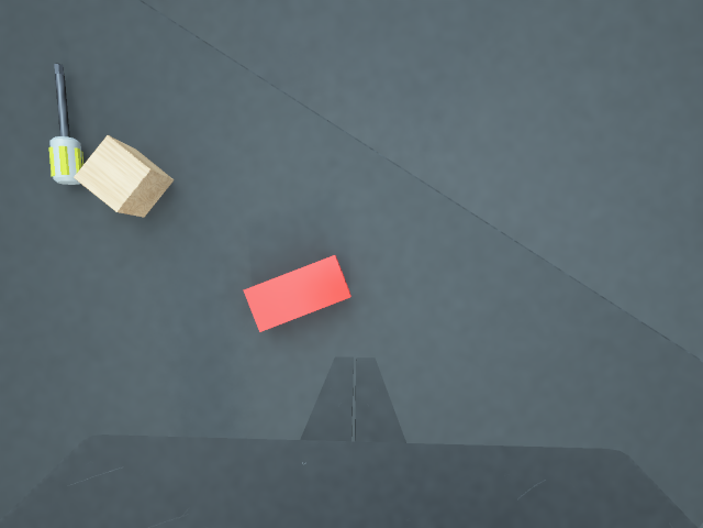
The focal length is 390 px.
[request] How far does the block at [297, 293] lie from the point of view of this shot?
[reply] 36.6 centimeters
[request] Looking at the gripper, is the cube at [123, 177] off to its left or its right?
[reply] Left
[request] What is the two-direction offset between the gripper axis and the screwdriver?
[reply] Left by 27.6 centimeters / up by 9.7 centimeters
